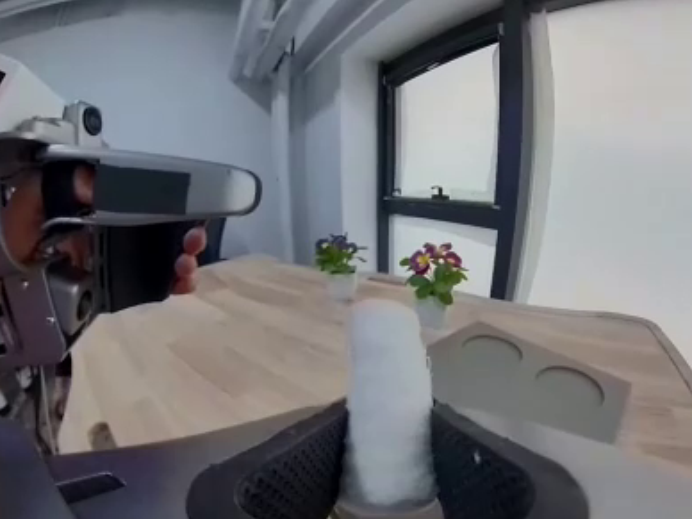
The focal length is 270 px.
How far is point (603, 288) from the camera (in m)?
0.79
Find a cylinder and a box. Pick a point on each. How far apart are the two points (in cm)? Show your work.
Cylinder: at (387, 389), depth ≈ 10.2 cm
Box: at (528, 378), depth ≈ 27.8 cm
Difference in the image plane ≈ 17.8 cm
Depth difference = 27.8 - 10.2 = 17.6 cm
Distance = √(difference in the image plane² + depth difference²) = √(17.8² + 17.6²) = 25.0 cm
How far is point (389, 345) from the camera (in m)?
0.11
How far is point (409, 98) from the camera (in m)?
1.34
